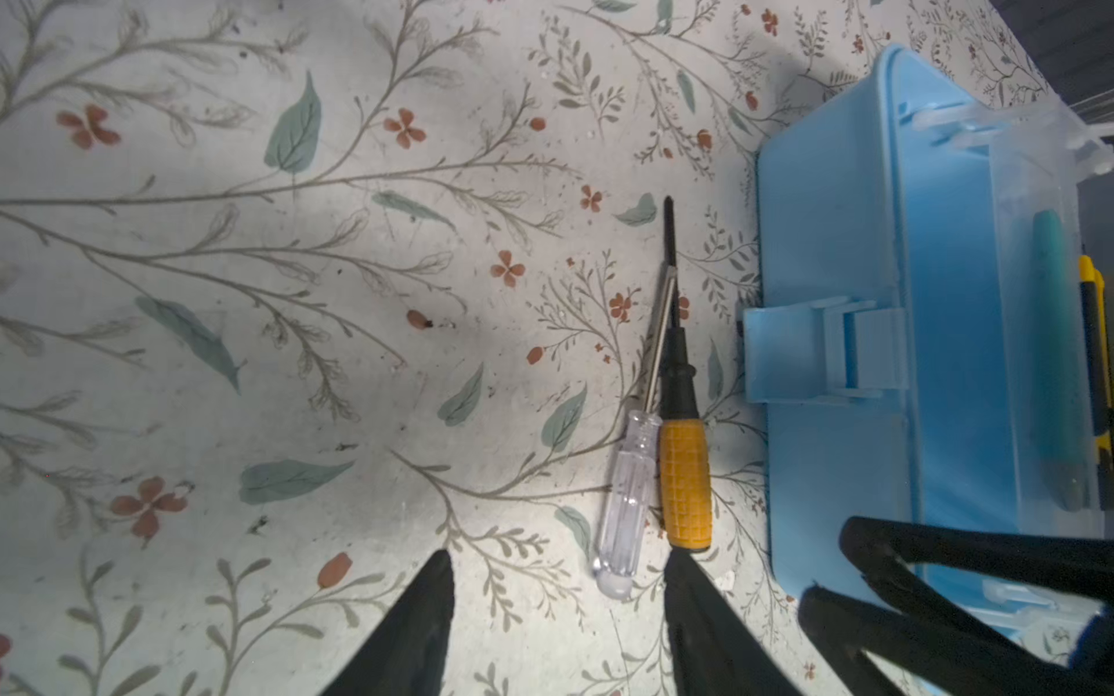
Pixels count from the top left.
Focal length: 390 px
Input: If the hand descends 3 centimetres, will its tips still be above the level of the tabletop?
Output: yes
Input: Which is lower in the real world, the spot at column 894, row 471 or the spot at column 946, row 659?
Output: the spot at column 894, row 471
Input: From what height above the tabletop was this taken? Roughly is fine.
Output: 16 centimetres
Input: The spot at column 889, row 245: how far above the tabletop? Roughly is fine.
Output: 7 centimetres
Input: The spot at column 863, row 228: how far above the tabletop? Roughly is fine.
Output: 6 centimetres
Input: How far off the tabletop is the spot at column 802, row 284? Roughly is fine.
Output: 3 centimetres
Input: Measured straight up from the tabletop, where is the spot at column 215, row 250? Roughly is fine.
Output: 0 centimetres
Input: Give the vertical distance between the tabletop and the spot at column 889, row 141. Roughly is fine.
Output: 7 centimetres
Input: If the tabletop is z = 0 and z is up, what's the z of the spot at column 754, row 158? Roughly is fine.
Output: 0 centimetres
